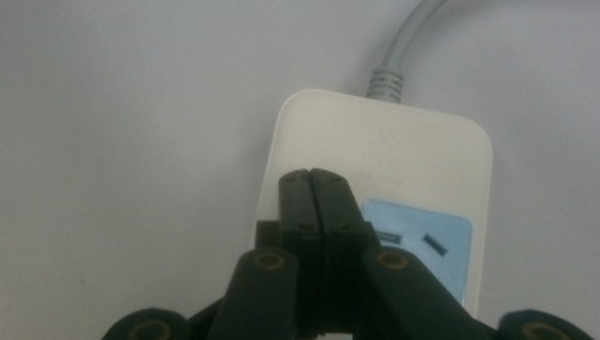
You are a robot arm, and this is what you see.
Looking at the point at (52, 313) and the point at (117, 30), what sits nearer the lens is the point at (52, 313).
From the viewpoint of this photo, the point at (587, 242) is 5.7 inches away.
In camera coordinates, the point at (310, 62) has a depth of 6.0 inches.
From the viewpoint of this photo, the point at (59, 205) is 5.4 inches away.
